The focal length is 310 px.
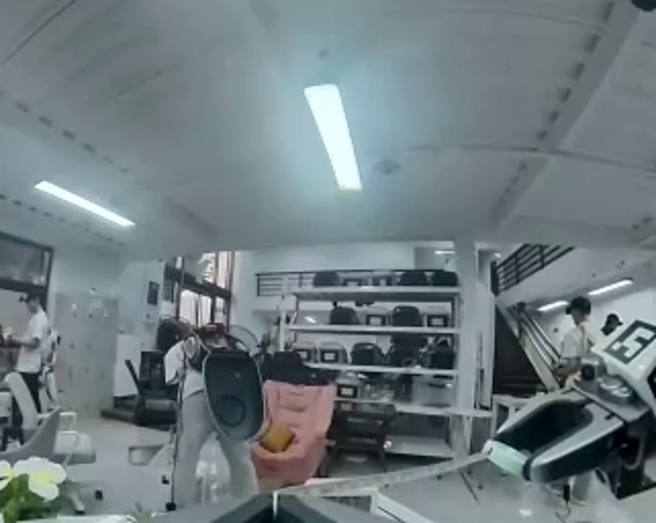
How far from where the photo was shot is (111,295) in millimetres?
4108

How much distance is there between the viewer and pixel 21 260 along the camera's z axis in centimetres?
312.2

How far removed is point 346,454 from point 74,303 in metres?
4.110

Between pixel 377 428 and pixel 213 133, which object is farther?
pixel 377 428

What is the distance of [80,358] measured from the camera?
3.279 m

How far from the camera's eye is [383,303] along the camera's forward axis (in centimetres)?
369.5

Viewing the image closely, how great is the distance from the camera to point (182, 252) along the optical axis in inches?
182.52

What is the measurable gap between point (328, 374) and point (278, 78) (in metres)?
2.872

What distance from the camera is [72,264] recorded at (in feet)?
12.512

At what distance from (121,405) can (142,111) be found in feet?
13.304

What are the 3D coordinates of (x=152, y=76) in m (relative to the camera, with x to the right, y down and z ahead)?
(-1.109, -1.337, 1.861)

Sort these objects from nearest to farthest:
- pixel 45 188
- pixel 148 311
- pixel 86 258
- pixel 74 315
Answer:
pixel 45 188 → pixel 74 315 → pixel 86 258 → pixel 148 311

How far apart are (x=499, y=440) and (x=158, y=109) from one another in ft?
9.001

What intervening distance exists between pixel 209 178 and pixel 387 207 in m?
2.028

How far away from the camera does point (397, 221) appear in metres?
4.054

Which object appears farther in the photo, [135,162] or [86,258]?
[86,258]

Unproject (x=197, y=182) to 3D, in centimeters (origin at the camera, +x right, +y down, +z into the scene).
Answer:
(-136.7, -90.3, 322.0)

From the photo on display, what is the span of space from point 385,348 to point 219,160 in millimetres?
2649

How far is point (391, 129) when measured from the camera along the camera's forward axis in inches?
101.15

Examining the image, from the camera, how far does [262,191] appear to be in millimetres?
3463

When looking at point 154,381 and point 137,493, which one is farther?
point 154,381

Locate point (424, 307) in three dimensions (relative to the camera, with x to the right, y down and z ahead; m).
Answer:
(1.106, 0.493, 3.543)

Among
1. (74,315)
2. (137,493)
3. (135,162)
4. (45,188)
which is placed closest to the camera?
(137,493)
